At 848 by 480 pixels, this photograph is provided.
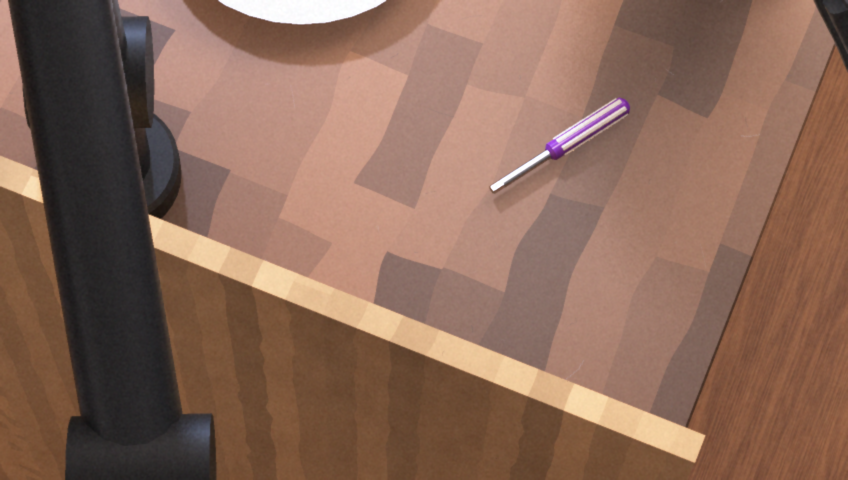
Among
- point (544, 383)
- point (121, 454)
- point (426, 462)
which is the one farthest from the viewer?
point (426, 462)

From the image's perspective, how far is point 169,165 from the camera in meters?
1.906

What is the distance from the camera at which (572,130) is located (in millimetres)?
1945

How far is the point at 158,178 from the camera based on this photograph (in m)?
1.902

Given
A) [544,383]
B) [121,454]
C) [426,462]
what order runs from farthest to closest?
[426,462], [544,383], [121,454]

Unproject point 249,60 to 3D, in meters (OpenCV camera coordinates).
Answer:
(-0.140, -0.144, 1.978)

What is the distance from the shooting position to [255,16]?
196.6 centimetres

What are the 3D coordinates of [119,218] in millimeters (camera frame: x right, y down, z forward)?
(-182, -13, 1472)

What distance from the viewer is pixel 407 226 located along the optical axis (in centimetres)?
193.0

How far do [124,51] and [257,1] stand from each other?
0.288 metres

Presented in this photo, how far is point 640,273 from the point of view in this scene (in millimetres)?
1920

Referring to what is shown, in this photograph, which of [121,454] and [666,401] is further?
[666,401]

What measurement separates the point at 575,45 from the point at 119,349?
63.9 centimetres

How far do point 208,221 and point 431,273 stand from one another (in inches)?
7.06

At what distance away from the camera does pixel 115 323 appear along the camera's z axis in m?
1.472

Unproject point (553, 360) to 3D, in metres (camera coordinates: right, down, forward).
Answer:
(0.099, 0.092, 1.893)

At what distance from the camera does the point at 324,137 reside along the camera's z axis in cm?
195.5

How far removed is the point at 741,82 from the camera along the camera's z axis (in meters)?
1.980

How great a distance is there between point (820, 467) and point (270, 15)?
102.2 cm

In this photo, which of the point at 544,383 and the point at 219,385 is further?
the point at 219,385

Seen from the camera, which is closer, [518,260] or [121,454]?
[121,454]

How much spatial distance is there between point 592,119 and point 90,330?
598 millimetres

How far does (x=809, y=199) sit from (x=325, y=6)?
3.288 feet
